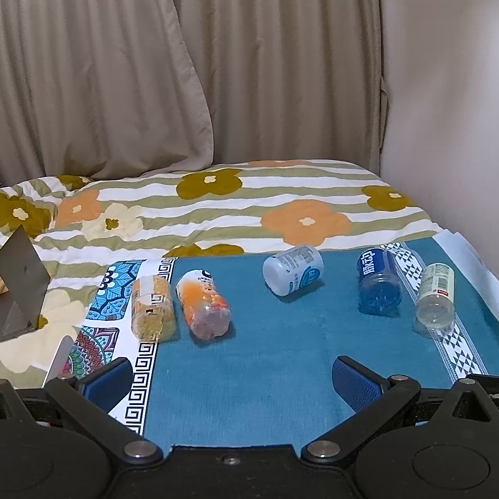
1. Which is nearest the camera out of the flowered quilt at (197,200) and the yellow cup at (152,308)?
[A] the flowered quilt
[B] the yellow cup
[B]
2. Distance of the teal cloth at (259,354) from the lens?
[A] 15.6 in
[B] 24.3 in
[A]
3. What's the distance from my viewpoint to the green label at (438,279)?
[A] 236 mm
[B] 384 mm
[B]
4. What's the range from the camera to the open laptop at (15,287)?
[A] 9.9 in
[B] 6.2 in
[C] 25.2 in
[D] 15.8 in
[C]
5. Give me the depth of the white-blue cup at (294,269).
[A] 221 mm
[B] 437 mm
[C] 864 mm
[B]
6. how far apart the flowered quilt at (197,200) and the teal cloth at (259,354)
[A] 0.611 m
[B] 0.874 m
[B]
